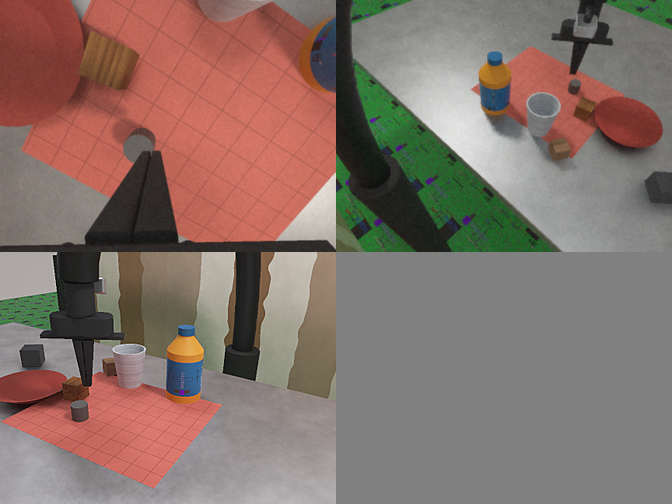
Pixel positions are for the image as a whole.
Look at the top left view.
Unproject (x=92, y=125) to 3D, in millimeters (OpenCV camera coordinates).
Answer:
(-76, 0, 200)

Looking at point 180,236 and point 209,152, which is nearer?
point 209,152

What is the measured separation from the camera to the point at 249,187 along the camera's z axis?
214mm

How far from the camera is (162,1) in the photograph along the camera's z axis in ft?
0.57

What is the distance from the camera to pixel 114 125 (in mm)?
200

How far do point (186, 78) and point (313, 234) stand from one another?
0.23 metres

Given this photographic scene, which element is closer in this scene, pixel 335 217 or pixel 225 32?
pixel 225 32

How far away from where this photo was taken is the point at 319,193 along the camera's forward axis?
0.705ft

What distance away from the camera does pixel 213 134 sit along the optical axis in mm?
201

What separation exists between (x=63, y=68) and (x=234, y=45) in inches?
6.15

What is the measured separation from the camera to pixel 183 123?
0.651 ft

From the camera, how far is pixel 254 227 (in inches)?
8.87

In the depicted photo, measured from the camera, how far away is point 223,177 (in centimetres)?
21.1

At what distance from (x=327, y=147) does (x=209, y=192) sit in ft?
0.43

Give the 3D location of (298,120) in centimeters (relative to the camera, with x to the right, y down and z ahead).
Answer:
(13.0, -0.6, 19.7)

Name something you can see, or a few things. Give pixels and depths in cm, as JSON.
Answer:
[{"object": "plate", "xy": [37, 59], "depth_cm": 18.2}, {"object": "cap", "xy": [138, 143], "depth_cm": 17.6}, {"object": "block", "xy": [108, 62], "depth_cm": 15.3}]

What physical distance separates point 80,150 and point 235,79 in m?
0.17
